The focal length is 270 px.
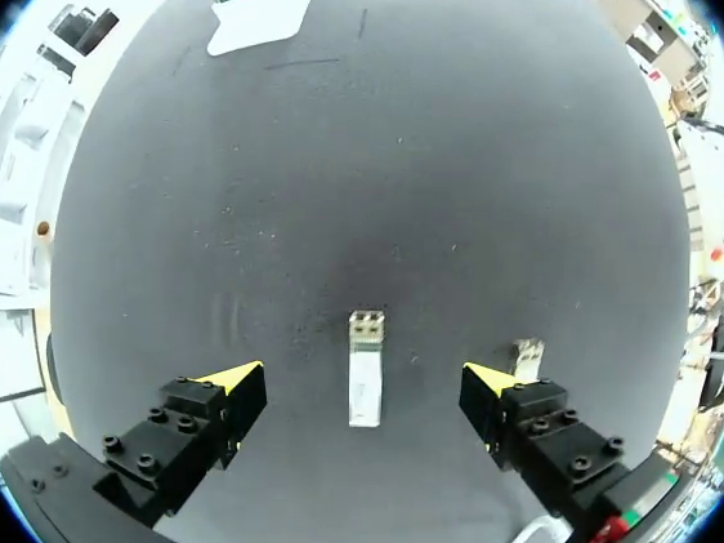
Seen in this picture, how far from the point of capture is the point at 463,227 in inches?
4.95

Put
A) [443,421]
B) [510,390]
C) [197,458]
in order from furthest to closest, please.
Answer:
[443,421] → [510,390] → [197,458]

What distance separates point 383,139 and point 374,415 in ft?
0.462

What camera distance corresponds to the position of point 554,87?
0.124m

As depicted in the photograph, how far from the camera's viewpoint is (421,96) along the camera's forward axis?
0.131 metres

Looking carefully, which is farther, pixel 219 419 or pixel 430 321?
pixel 430 321

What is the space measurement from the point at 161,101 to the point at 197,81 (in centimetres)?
4.0

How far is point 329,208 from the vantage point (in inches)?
5.16

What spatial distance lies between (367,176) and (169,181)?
0.132 m

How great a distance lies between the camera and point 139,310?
0.448ft

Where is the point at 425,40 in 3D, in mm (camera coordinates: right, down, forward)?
(44, -158, 132)

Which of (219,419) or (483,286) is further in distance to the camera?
(483,286)

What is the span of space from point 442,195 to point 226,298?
0.125 metres

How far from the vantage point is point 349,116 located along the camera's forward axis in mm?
133

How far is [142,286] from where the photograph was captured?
0.450 feet

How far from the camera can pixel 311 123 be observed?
0.134 meters

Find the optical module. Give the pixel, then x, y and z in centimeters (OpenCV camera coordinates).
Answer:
[366,369], at (0.2, 4.5, 11.9)

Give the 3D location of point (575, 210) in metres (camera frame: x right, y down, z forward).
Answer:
(0.126, -0.035, 0.121)
